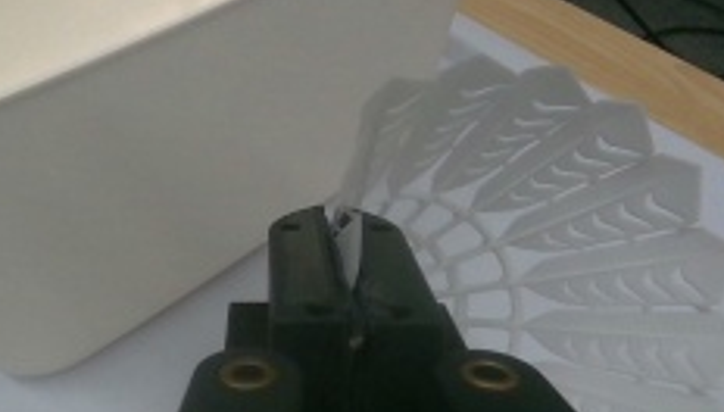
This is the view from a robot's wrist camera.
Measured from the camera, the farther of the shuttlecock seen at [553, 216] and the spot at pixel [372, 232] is the shuttlecock seen at [553, 216].
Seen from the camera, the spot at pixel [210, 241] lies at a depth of 262 millimeters.
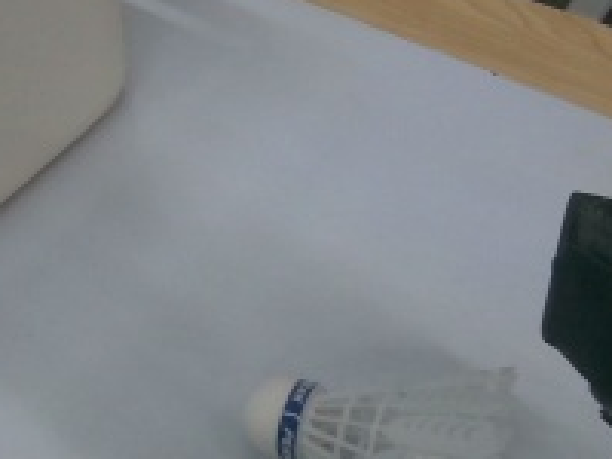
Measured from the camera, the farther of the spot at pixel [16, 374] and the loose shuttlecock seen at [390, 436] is the spot at pixel [16, 374].
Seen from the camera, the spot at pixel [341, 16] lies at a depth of 365 millimeters.
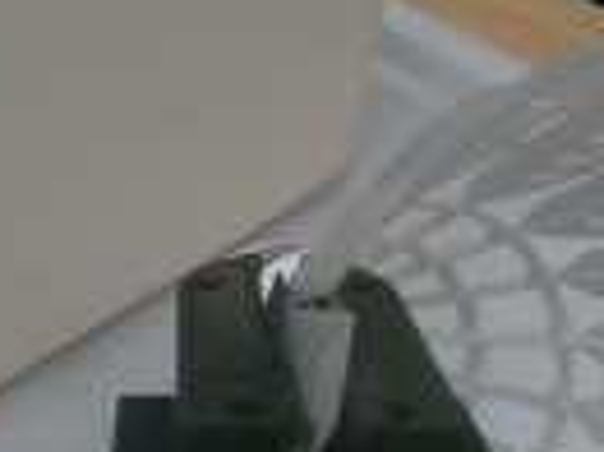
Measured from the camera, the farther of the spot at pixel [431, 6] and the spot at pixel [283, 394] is the spot at pixel [431, 6].
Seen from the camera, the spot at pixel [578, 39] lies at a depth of 506 millimeters.
